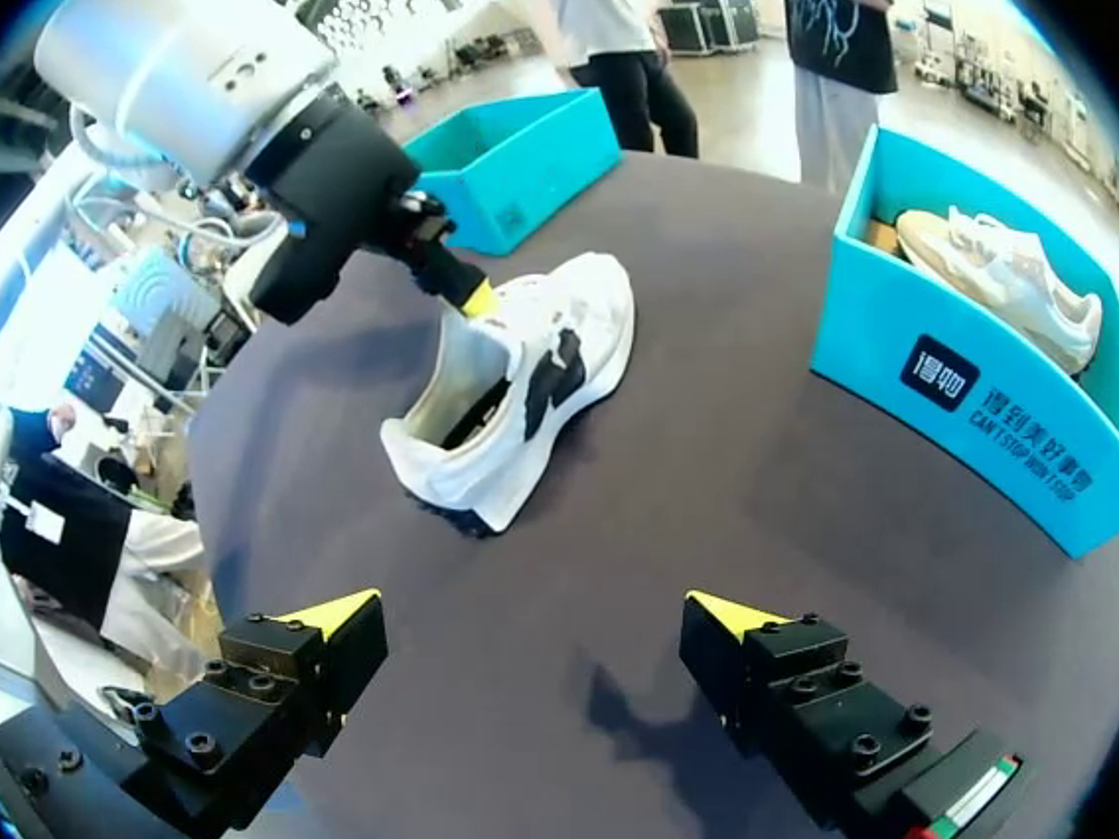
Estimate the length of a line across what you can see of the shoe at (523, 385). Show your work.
Physical span ≈ 12.9 cm
Edges: (443, 323), (568, 420)
Span in the image = √((568 - 443)² + (420 - 323)²) = 158 px
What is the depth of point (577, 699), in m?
0.25
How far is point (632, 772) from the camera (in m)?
0.21
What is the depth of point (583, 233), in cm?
49.3
